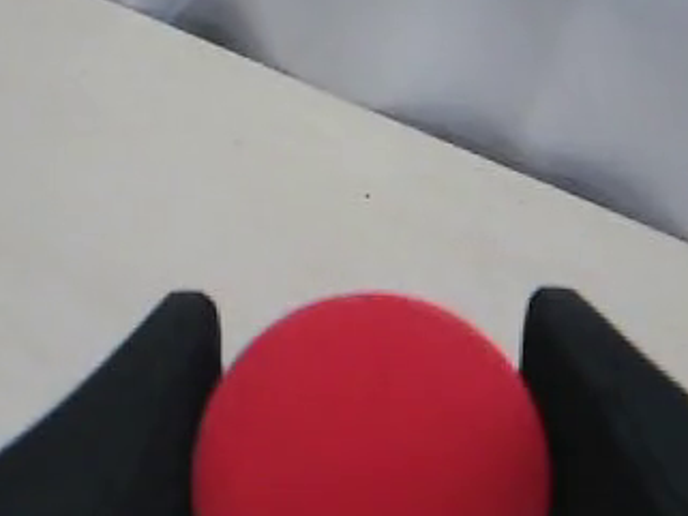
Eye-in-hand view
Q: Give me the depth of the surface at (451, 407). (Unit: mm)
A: 102
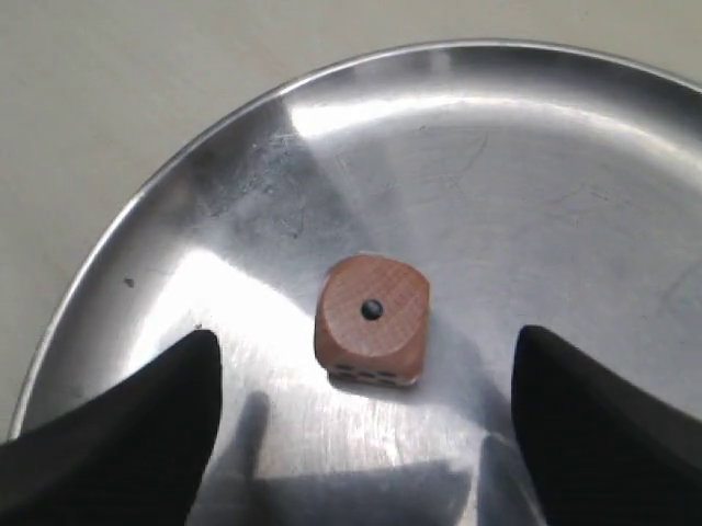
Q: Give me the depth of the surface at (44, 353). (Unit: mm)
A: 141
